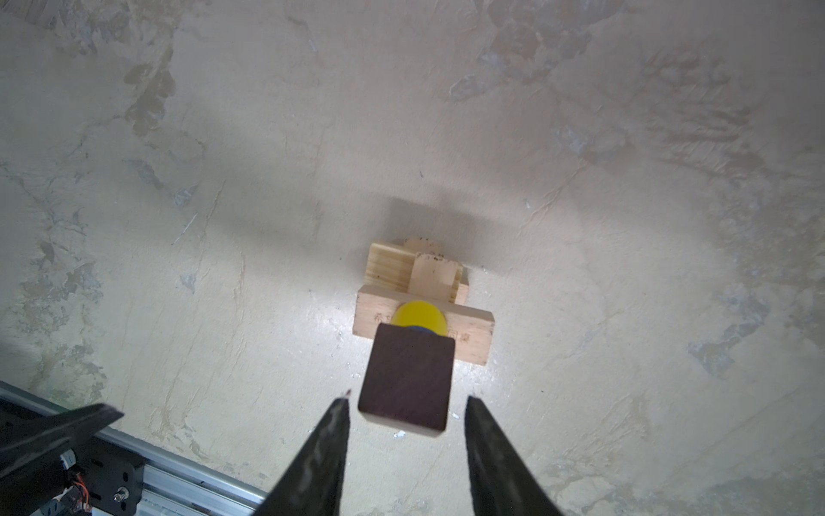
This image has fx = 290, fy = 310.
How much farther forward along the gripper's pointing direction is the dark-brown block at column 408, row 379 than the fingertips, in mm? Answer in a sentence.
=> Ignoring sideways offset, the dark-brown block at column 408, row 379 is ahead of the fingertips along the tool axis by 7 mm.
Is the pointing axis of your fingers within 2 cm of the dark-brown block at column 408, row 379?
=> yes
